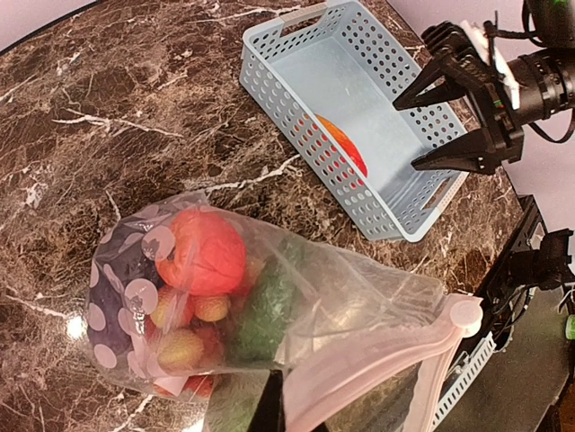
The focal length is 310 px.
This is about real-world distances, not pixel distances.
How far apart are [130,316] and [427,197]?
0.354 m

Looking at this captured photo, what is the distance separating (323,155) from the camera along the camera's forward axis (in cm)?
32.5

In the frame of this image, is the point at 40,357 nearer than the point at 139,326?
No

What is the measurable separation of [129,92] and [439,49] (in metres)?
0.335

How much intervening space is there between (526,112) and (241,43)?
362mm

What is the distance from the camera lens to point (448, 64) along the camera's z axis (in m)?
0.151

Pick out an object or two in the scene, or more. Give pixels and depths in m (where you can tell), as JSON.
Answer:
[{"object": "zipper", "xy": [383, 358]}, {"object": "round slider", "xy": [464, 315], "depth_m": 0.115}, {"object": "green cucumber", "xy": [262, 310]}, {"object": "dark purple eggplant", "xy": [121, 265], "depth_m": 0.213}, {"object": "red tomato", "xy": [205, 253], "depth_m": 0.205}]

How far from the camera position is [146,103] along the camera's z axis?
0.331m

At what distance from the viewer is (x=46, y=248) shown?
0.880 feet

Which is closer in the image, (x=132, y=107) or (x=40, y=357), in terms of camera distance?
(x=40, y=357)

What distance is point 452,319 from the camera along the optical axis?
11.5cm

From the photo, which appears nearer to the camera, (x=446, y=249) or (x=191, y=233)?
(x=191, y=233)

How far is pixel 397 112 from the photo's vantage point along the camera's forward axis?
438 mm

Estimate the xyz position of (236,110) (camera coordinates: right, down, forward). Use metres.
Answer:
(-0.053, -0.132, 0.363)

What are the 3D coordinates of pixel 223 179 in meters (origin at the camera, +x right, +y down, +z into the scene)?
(-0.064, -0.043, 0.343)

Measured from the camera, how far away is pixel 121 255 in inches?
8.52

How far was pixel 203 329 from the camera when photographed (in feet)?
0.707

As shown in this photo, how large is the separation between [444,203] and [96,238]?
1.282 feet
